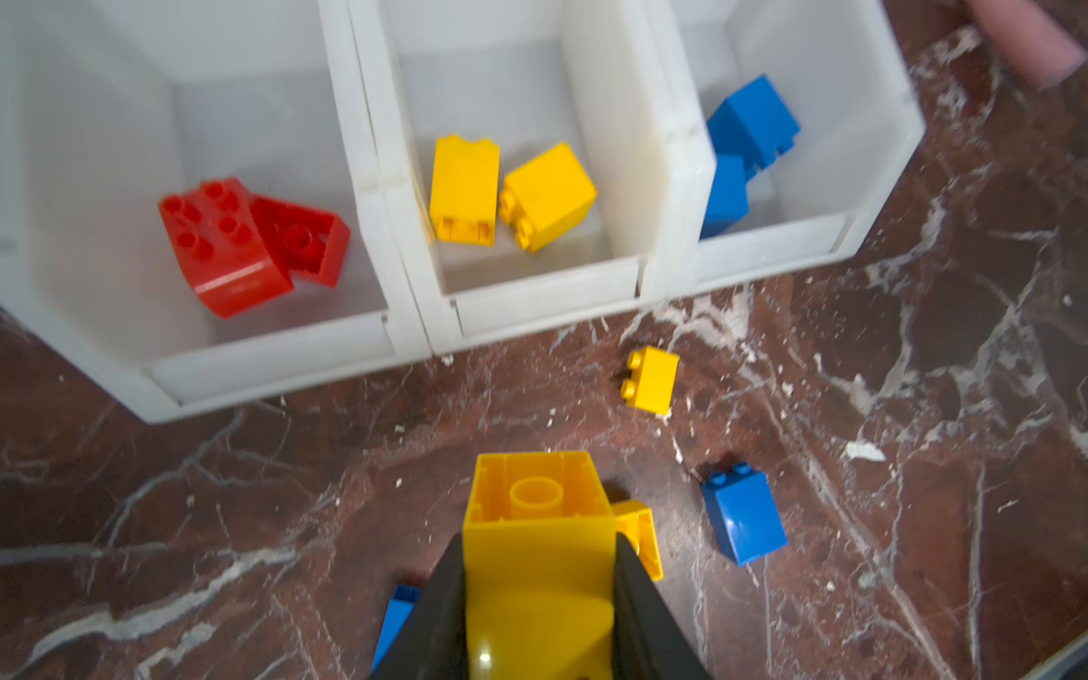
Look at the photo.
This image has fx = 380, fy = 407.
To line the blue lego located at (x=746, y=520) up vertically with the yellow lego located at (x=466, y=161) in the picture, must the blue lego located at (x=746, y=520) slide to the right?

no

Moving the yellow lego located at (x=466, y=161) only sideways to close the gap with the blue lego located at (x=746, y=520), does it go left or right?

right

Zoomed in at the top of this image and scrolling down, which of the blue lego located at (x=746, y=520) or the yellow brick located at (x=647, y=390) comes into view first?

the yellow brick

